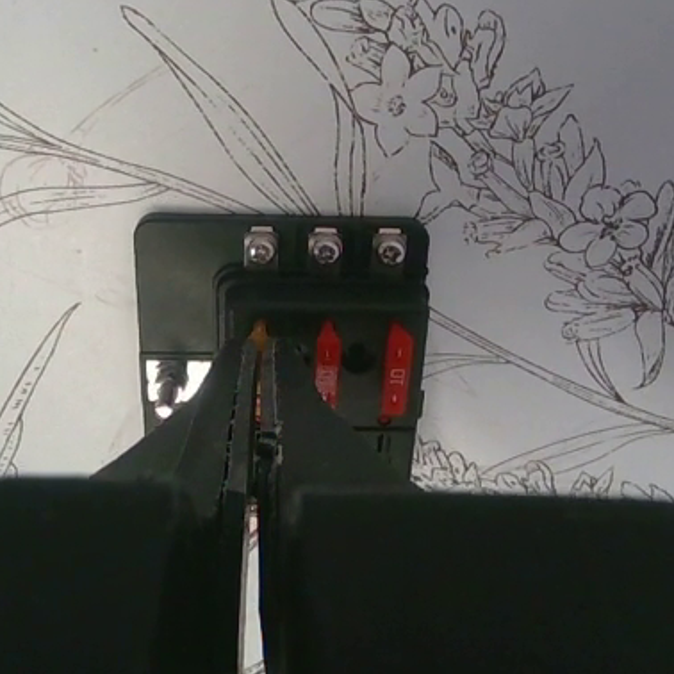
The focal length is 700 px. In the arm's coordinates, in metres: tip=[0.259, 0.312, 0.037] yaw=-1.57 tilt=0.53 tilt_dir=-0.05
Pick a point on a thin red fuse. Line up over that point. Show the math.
Thin red fuse: at (400, 346)
Going straight down, the gripper lands at: (239, 332)
Offset right in the image ≈ 0.036 m
Offset up in the image ≈ -0.003 m
Image right, in the arm's axes = (cos(yaw), sin(yaw)) = (cos(-1.57), sin(-1.57)) = (0.001, -1.000)
Image up, in the arm's axes = (-sin(yaw), cos(yaw)) = (1.000, 0.001)
Move = offset right × image right + offset up × image up = 0.036 × (0.001, -1.000) + (-0.003) × (1.000, 0.001) = (-0.003, -0.036) m
Goal = tip + move = (0.259, 0.312) + (-0.003, -0.036) = (0.256, 0.276) m
Distance to move = √((-0.003)² + (-0.036)²) = 0.036 m
Lined up before the move (within 0.02 m)? 0.036 ≥ 0.02, so no
